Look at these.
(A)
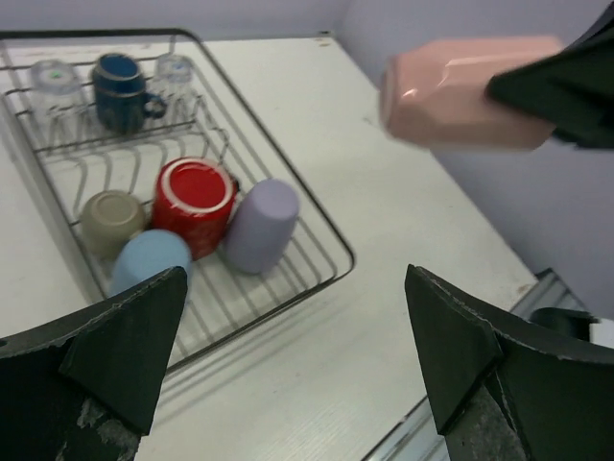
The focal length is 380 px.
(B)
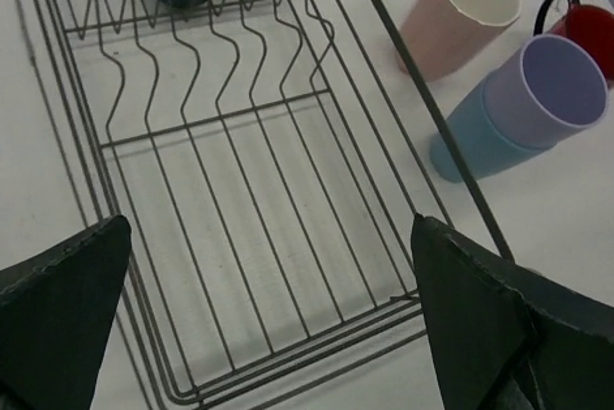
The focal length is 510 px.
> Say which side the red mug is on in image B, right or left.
right
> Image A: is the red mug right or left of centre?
left
